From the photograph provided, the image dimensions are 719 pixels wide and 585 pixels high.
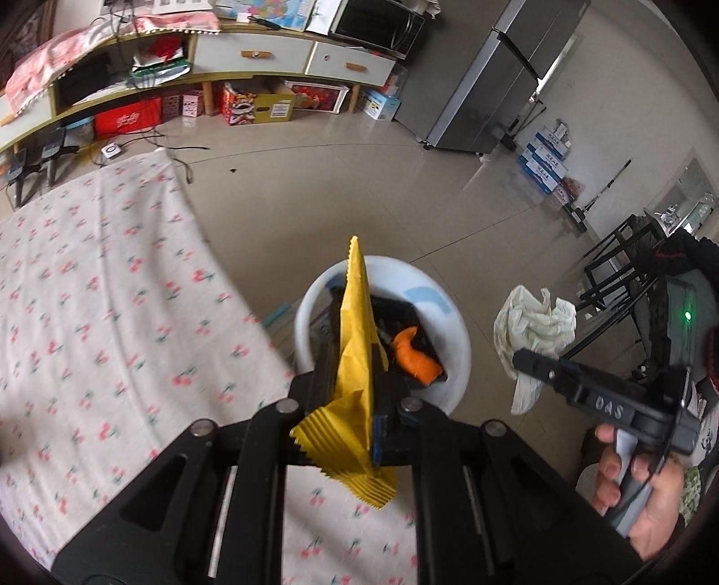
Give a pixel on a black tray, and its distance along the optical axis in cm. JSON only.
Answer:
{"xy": [405, 315], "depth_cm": 32.4}

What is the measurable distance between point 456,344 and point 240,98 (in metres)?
1.054

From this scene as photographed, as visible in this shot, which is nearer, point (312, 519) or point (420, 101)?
point (312, 519)

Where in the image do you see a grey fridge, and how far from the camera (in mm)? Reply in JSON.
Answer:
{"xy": [508, 76], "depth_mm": 1020}

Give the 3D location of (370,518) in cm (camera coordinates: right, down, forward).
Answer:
(1.6, 17.4, 14.9)

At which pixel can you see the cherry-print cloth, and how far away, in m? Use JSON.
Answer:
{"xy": [112, 315], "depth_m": 0.158}

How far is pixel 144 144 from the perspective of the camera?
0.684 metres

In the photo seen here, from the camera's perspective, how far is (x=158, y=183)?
246mm

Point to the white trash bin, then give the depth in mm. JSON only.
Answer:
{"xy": [310, 305], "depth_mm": 247}

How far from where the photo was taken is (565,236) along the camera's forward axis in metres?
1.702

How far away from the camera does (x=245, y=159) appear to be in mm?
799

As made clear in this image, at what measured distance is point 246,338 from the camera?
0.656 feet

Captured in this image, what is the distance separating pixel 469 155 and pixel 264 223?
160.2 centimetres

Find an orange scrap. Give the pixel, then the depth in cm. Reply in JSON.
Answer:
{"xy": [416, 359], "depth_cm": 24.4}

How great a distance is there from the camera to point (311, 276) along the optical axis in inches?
25.39

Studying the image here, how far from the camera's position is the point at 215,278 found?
218 mm

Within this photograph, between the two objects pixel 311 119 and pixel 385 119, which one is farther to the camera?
pixel 385 119

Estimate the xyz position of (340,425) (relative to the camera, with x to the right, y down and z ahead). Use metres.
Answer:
(-0.002, 0.041, 0.073)

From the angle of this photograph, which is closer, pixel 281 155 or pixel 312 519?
pixel 312 519

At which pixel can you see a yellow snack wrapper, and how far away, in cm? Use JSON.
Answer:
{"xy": [357, 342], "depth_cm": 10.0}

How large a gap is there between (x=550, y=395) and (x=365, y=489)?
3.288 ft

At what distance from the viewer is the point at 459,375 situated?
0.868 ft

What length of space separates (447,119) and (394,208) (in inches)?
29.08
